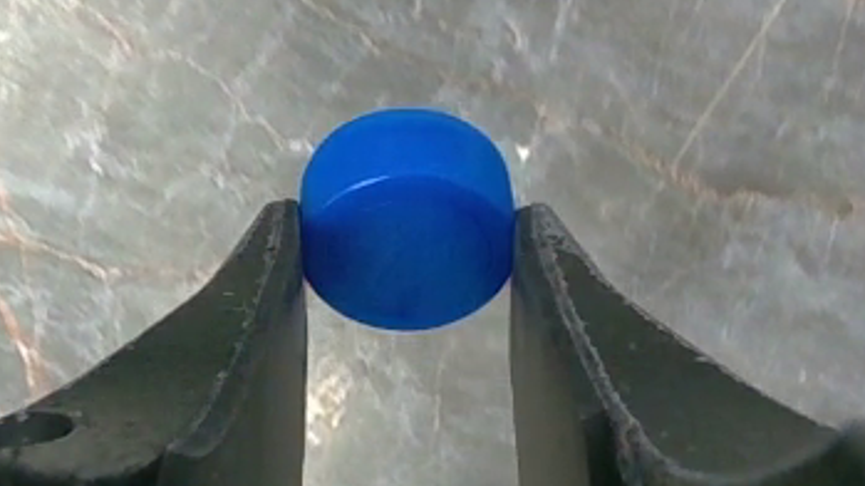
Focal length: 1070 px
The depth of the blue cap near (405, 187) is 5.3 inches.
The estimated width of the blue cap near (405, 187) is 1.1 inches.
